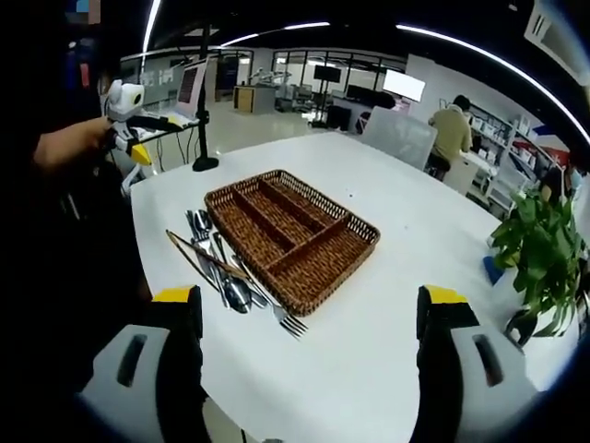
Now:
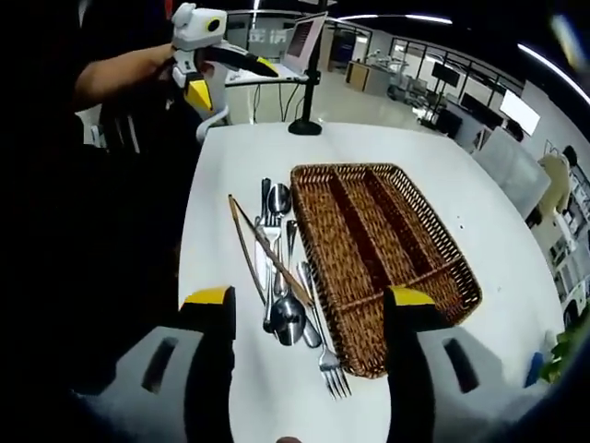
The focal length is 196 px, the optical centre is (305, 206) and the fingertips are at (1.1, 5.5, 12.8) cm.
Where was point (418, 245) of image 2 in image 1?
[313, 219]
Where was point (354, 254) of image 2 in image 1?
[266, 238]
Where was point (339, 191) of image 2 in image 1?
[242, 202]
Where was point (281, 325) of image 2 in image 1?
[236, 302]
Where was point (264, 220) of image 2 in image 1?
[196, 238]
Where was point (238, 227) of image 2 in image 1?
[181, 250]
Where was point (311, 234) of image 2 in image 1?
[232, 236]
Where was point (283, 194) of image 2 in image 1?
[204, 216]
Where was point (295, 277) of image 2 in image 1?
[231, 266]
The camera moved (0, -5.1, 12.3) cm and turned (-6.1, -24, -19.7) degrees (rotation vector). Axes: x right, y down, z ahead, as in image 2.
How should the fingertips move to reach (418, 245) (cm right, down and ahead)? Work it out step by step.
In image 1: (313, 219)
Lens distortion: too large to triangulate
Estimated depth ≈ 27.8 cm
Right of the camera ≈ 18.5 cm
Down from the camera ≈ 6.3 cm
From the fingertips = (right, down, depth) − fingertips = (18.5, 6.3, 27.8) − (1.1, 5.5, 12.8) = (17.4, 0.8, 15.0) cm
Between the fingers? no
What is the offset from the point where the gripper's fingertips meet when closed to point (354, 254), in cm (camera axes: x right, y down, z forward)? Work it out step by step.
In image 1: (266, 238)
Lens distortion: small
Without the rotation = (266, 238) rotated by (6.1, 24, 19.7) degrees = (343, 216)
Shift in y = 216 − 254 = -38 px
Pixels from centre = 216 − 206 = 10 px
Depth = (focal length × move down − pixels from centre × move ahead) / shift = (196 × (-5.1) − 10 × 12.3) / (-38) = (-999.6 − 123) / (-38) = -1122.6 / (-38) = 29.5 cm
Right of the camera ≈ 7.7 cm
Down from the camera ≈ 7.5 cm
From the fingertips = (right, down, depth) − fingertips = (7.7, 7.5, 29.5) − (1.1, 5.5, 12.8) = (6.6, 2.0, 16.7) cm
Between the fingers? no
